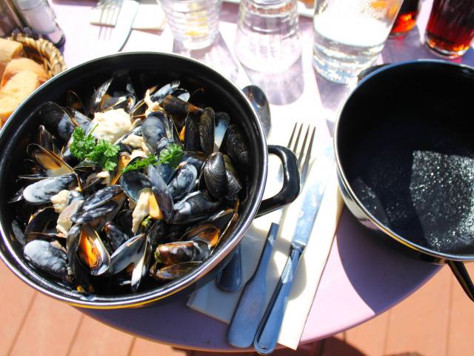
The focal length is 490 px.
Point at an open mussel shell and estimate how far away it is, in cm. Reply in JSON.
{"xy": [161, 192], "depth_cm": 35.5}
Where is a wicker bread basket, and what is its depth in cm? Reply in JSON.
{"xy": [41, 53], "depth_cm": 53.3}
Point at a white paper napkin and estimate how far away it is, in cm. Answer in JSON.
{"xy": [278, 261], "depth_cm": 40.7}
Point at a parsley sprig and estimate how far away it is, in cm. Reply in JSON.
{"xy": [164, 159], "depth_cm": 37.5}
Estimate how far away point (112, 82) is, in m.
0.43
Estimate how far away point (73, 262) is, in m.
0.34
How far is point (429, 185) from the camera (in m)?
0.43
